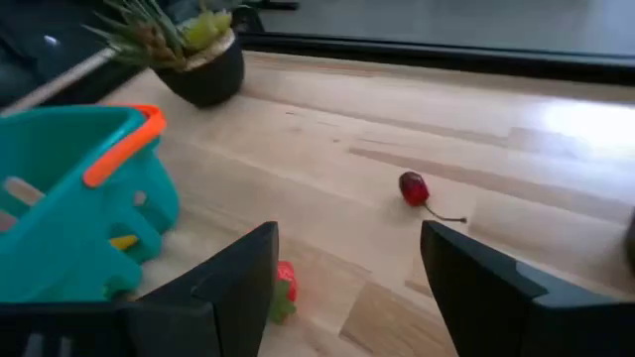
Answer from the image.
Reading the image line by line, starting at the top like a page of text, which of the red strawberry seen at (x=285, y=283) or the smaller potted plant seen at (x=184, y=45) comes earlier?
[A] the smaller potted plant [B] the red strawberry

[A]

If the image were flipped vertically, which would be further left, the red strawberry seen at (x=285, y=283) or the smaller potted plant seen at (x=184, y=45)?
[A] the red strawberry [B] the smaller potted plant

[B]

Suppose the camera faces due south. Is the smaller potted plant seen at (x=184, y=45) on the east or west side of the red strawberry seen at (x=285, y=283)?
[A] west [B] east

[B]

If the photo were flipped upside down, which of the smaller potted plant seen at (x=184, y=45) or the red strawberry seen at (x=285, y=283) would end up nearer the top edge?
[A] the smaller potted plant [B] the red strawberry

[B]

